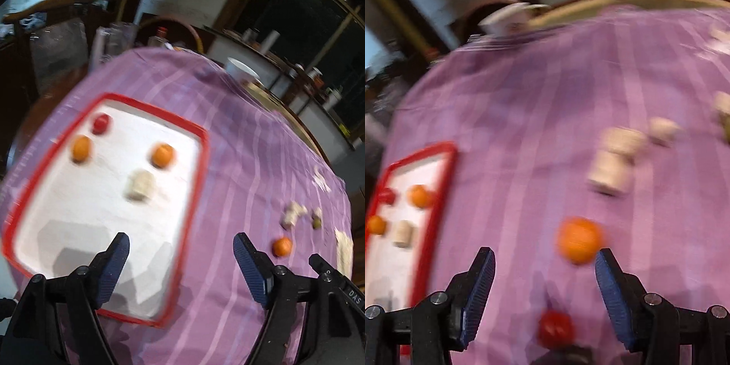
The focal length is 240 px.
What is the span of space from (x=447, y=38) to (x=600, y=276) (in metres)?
2.084

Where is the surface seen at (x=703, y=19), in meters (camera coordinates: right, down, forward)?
(0.297, -0.314, 0.293)

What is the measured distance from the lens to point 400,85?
52.7 cm

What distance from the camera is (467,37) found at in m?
1.561

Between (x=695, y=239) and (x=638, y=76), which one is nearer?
(x=695, y=239)

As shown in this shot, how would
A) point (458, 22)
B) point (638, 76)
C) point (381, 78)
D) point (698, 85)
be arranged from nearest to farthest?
point (698, 85)
point (638, 76)
point (381, 78)
point (458, 22)

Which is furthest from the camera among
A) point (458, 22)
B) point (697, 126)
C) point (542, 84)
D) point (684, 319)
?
point (458, 22)

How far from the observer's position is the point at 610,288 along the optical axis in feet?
0.288

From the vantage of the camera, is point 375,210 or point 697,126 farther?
point 375,210

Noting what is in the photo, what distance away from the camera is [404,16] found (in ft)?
3.774

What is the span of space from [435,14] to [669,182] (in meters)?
2.109

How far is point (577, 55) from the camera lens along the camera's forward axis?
0.341m

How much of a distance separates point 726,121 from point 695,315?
0.649 ft

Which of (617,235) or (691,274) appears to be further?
(617,235)

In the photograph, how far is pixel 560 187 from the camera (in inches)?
9.05

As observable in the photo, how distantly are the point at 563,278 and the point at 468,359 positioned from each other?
12.5 cm

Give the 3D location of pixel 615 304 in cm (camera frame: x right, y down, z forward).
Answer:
(2.6, 4.7, 7.9)

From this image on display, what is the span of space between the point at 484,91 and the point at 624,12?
344mm

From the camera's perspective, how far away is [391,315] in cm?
6.0

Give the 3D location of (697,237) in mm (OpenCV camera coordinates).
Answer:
(115, 41, 151)

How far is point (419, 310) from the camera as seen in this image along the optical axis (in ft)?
0.204

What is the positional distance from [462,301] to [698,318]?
0.085 m

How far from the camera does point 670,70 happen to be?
253 millimetres
